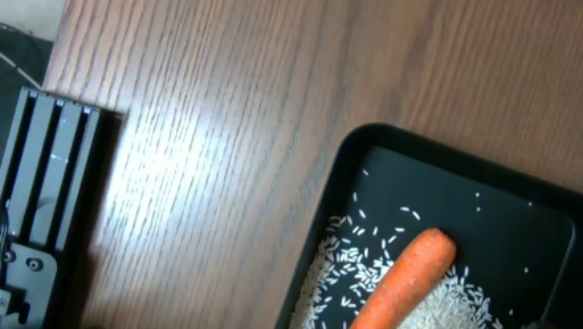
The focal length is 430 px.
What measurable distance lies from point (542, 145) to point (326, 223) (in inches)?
6.27

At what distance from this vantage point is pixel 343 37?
304 millimetres

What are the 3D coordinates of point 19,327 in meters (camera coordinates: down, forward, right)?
(0.106, 0.282, -0.178)

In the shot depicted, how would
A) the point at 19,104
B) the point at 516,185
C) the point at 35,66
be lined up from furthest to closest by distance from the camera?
the point at 35,66 > the point at 19,104 > the point at 516,185

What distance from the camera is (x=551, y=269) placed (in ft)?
0.935

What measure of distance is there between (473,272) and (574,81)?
0.488ft

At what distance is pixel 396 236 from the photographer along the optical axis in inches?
11.63

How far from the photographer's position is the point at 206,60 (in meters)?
0.313

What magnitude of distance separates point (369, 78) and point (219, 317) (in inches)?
7.92

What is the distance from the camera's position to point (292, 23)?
1.009ft

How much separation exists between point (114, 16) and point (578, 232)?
1.173 feet

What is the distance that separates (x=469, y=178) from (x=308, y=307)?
0.475ft

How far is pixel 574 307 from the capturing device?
266mm

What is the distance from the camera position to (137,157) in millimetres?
316

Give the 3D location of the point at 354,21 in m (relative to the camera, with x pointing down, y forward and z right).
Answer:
(-0.098, 0.303, 0.044)

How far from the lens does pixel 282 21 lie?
1.011 ft

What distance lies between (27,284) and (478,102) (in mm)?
325

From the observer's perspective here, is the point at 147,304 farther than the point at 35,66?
No

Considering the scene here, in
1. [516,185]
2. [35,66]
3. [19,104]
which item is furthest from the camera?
[35,66]

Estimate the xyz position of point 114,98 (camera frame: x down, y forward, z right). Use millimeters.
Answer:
(-46, 318, -126)

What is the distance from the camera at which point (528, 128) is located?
0.290 meters

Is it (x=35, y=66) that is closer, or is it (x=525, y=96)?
(x=525, y=96)

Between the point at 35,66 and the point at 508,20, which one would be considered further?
the point at 35,66
